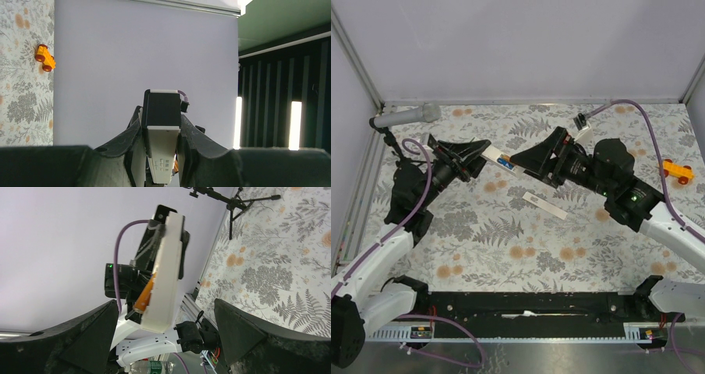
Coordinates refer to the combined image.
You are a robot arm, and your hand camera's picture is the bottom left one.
L/R offset from the jaws to the orange battery at (x=144, y=296):
left 19 millimetres
fingers to the orange battery at (x=144, y=296) forward along the gripper's pointing direction:
6 millimetres
